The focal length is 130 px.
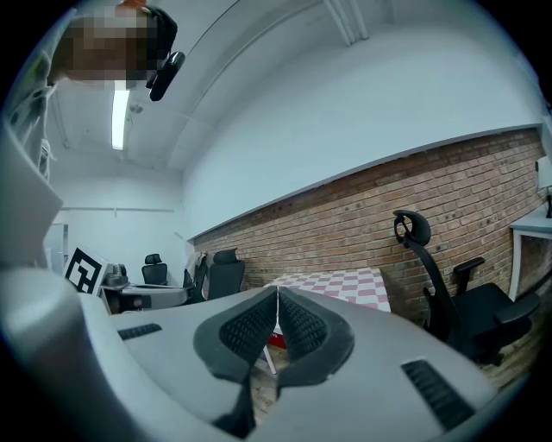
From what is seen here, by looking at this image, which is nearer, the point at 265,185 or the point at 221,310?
the point at 221,310

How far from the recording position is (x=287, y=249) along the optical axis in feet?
3.89

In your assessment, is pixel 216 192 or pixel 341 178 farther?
pixel 216 192

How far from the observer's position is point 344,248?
0.89 metres

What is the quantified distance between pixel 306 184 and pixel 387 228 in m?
0.65

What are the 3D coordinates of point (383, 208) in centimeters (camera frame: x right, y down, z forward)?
(72.0, -8.9, 73.7)

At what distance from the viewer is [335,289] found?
2.090 feet

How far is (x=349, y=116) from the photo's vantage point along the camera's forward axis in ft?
2.34

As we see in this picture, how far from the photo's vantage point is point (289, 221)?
46.29 inches

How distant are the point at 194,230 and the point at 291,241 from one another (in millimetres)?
1964

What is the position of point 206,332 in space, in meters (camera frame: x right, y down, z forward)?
(-0.032, 0.051, 0.044)

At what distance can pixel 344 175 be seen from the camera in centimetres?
82.3

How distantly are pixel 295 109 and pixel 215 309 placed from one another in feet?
4.62

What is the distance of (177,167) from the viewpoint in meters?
2.54

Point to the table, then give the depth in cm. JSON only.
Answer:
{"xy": [346, 284], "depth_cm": 65.9}

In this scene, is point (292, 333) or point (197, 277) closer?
point (292, 333)

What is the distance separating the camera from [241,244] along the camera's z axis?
1574mm

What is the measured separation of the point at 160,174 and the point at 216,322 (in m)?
3.70
